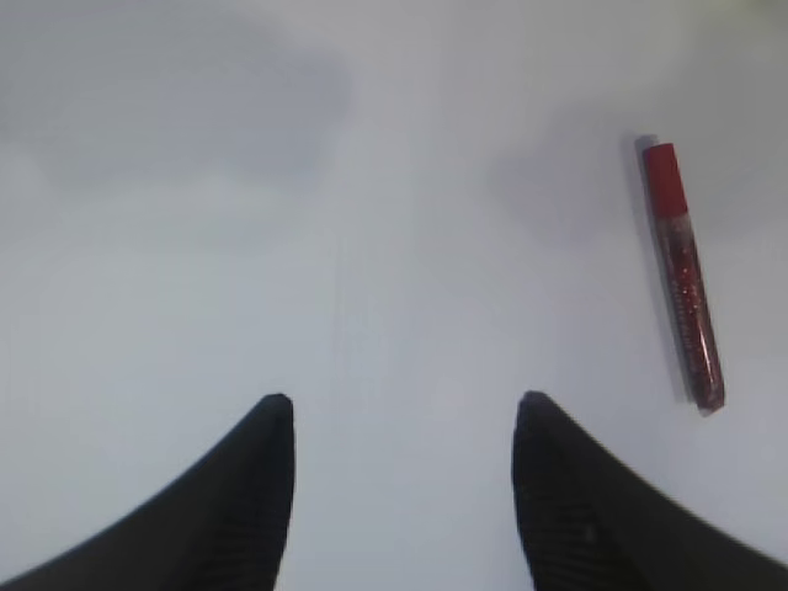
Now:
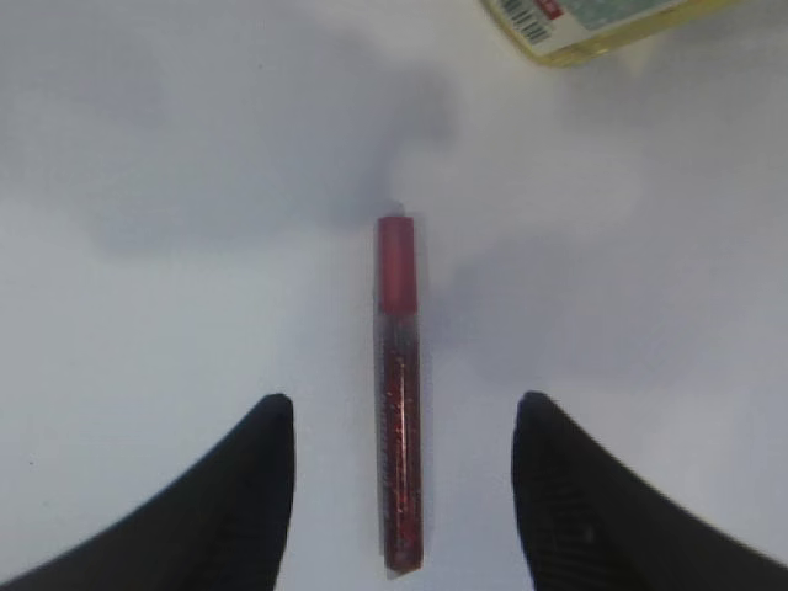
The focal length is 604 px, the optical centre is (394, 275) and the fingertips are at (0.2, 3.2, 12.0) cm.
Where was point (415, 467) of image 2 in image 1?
[709, 328]
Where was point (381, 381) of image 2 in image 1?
[670, 271]
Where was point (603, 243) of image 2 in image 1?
out of view
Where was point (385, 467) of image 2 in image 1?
[686, 335]
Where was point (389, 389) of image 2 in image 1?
[679, 277]
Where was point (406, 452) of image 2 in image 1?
[702, 320]
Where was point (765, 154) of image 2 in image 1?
out of view
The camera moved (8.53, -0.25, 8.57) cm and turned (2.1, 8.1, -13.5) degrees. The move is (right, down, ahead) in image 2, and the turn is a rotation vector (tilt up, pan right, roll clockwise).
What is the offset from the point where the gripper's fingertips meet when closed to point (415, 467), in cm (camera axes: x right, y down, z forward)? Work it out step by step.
In image 1: (709, 328)
Lens distortion: small
Without the rotation = (709, 328) rotated by (-2.1, -8.1, 13.5) degrees = (587, 405)
Parallax in x = 587 - 415 = 172 px
Pixels from centre = 587 - 394 = 193 px
Depth = (focal length * move right - pixels from centre * move ahead) / parallax = (604 * 8.53 - 193 * 8.57) / 172 = (5152.12 - 1654.01) / 172 = 3498.11 / 172 = 20.3 cm
Right of the camera = (x - centre x) * depth / focal length = (415 - 394) * 20.3 / 604 = 0.7 cm
Down from the camera = (y - centre y) * depth / focal length = (467 - 275) * 20.3 / 604 = 6.5 cm
Offset = (right, down, depth) - fingertips = (0.7, 6.5, 20.3) - (0.2, 3.2, 12.0) = (0.5, 3.3, 8.3) cm
Between the fingers? no
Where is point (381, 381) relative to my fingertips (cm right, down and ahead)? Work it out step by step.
In image 1: (670, 271)
Lens distortion: small
Without the rotation = (670, 271) rotated by (-2.1, -8.1, 13.5) degrees = (565, 344)
Parallax in x = 565 - 381 = 184 px
Pixels from centre = 565 - 394 = 171 px
Depth = (focal length * move right - pixels from centre * move ahead) / parallax = (604 * 8.53 - 171 * 8.57) / 184 = (5152.12 - 1465.47) / 184 = 3686.65 / 184 = 20.0 cm
Right of the camera = (x - centre x) * depth / focal length = (381 - 394) * 20.0 / 604 = -0.4 cm
Down from the camera = (y - centre y) * depth / focal length = (381 - 275) * 20.0 / 604 = 3.5 cm
Offset = (right, down, depth) - fingertips = (-0.4, 3.5, 20.0) - (0.2, 3.2, 12.0) = (-0.6, 0.3, 8.0) cm
Between the fingers? no
